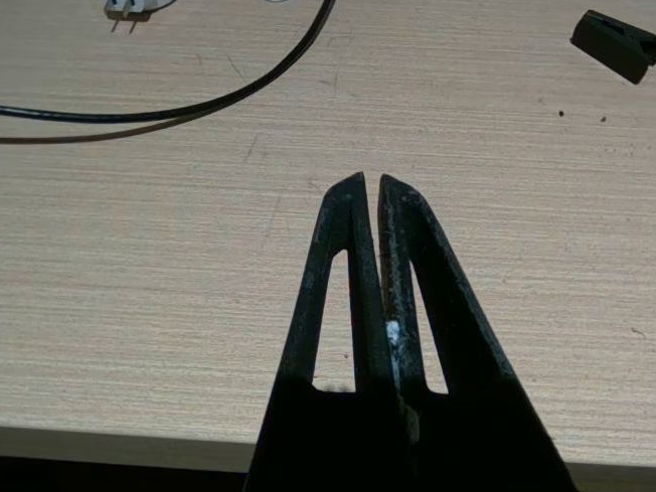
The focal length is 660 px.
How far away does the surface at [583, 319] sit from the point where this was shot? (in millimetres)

I'd estimate 324 millimetres.

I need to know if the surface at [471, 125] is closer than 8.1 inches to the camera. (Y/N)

N

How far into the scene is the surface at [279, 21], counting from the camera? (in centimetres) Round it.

That's 46 centimetres.

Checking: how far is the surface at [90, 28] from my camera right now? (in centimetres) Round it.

Estimated at 45 centimetres.

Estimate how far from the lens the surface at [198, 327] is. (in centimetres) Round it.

Estimated at 31 centimetres.

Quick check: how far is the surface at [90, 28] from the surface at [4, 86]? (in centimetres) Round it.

Estimated: 8 centimetres.

